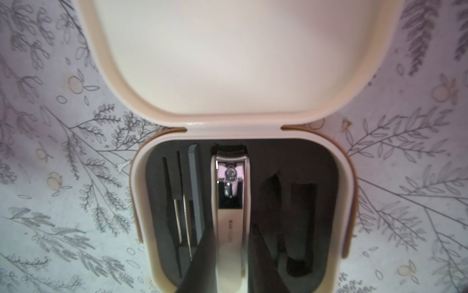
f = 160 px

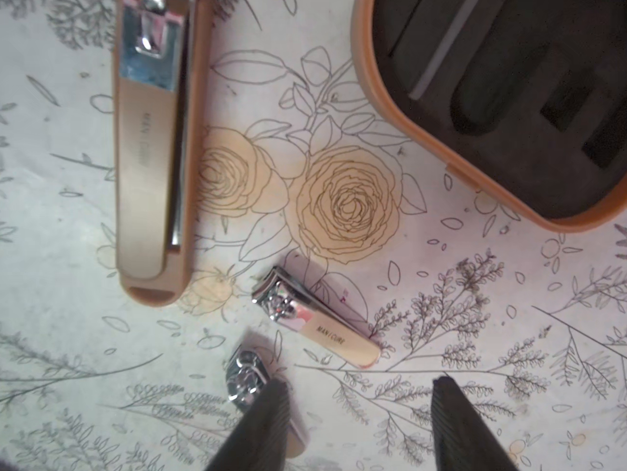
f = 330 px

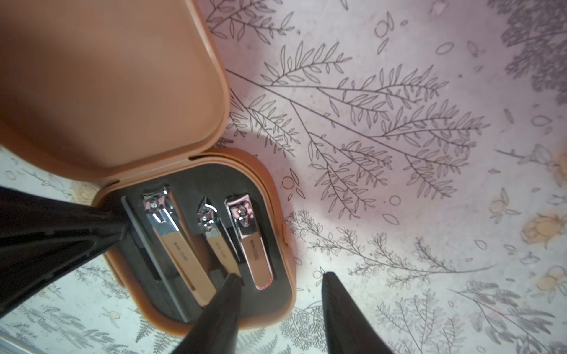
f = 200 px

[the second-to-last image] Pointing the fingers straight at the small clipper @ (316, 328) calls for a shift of 0.015 m to the left and 0.004 m up.
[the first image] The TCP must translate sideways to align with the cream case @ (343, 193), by 0.061 m to the right.
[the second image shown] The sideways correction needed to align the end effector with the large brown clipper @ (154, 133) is 0.053 m to the left.
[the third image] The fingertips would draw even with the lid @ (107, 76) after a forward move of 0.031 m.
